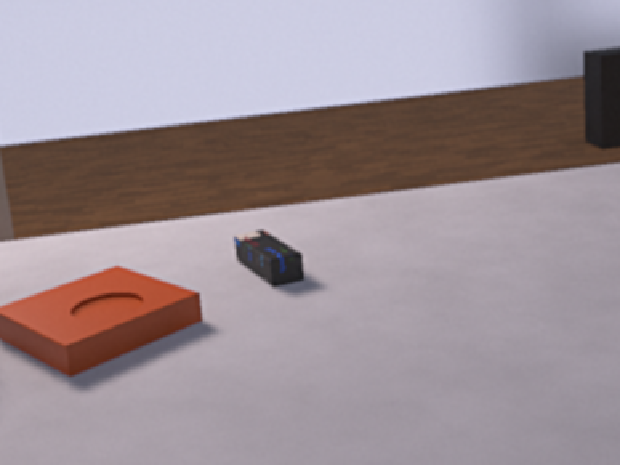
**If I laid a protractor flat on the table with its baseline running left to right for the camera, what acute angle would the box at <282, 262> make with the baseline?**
65 deg

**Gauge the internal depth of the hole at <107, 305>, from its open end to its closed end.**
3 mm

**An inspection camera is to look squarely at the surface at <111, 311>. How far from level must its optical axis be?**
85 deg

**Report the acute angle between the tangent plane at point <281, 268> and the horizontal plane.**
89 deg

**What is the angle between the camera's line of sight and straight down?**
73 deg

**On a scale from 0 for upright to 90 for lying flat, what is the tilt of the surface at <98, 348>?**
0 deg

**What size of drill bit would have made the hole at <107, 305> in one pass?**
42 mm

